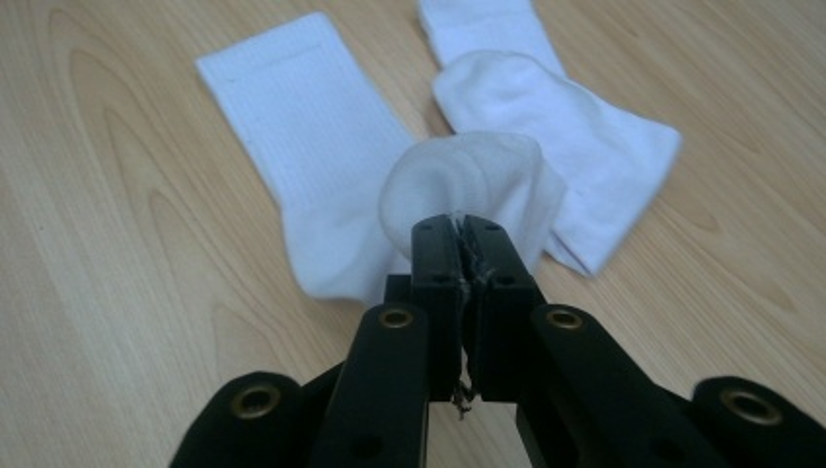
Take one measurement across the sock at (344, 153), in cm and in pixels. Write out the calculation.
True size ≈ 7.1 cm
Edges: (269, 189), (402, 127)
Size in the image = √((402 − 269)² + (189 − 127)²) = 147 px
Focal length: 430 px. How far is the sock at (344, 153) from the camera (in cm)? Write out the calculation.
Depth = focal length × true size ÷ size in the image = 430 × 7.1 ÷ 147 = 20.8 cm
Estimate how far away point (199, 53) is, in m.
0.214
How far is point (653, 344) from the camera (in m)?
0.191
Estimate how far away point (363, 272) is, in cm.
17.5
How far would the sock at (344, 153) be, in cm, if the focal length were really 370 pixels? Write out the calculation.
Depth = focal length × true size ÷ size in the image = 370 × 7.1 ÷ 147 = 17.9 cm
